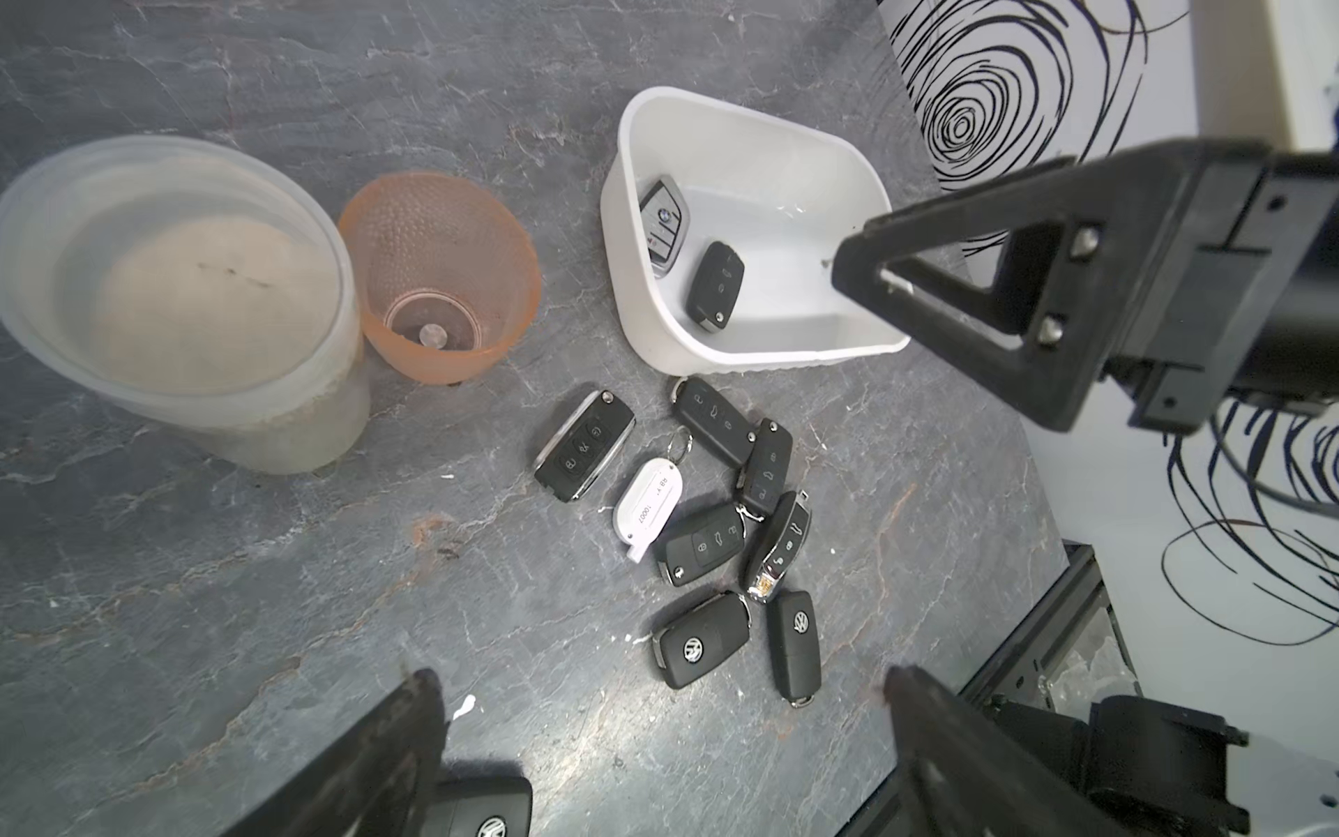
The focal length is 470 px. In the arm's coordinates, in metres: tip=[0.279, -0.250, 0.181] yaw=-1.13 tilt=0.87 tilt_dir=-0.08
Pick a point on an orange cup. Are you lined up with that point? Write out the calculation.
Orange cup: pixel (439, 245)
Spot straight below the gripper: (490, 606)
Error right in the picture ≈ -0.045 m
Error up in the picture ≈ 0.160 m
Picture right, in the arm's axes = (cos(yaw), sin(yaw)) = (cos(-1.13), sin(-1.13)) = (0.427, -0.904)
Picture up, in the arm's axes = (-sin(yaw), cos(yaw)) = (0.904, 0.427)
Move = error right · picture right + error up · picture up = -0.045 · (0.427, -0.904) + 0.160 · (0.904, 0.427) = (0.125, 0.109) m
Goal = tip + move = (0.279, -0.250) + (0.125, 0.109) = (0.404, -0.141) m
Length of the move = √(0.125² + 0.109²) = 0.166 m
Lined up (within 0.02 m)? 0.166 ≥ 0.02, so no
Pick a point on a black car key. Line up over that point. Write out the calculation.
Black car key: pixel (694, 643)
Spot straight below the gripper: (490, 606)
Error right in the picture ≈ 0.114 m
Error up in the picture ≈ -0.024 m
Picture right, in the arm's axes = (cos(yaw), sin(yaw)) = (cos(-1.13), sin(-1.13)) = (0.427, -0.904)
Picture up, in the arm's axes = (-sin(yaw), cos(yaw)) = (0.904, 0.427)
Move = error right · picture right + error up · picture up = 0.114 · (0.427, -0.904) + (-0.024) · (0.904, 0.427) = (0.027, -0.113) m
Goal = tip + move = (0.279, -0.250) + (0.027, -0.113) = (0.306, -0.363) m
Length of the move = √(0.027² + (-0.113)²) = 0.116 m
Lined up to begin with (within 0.02 m)? 0.116 ≥ 0.02, so no
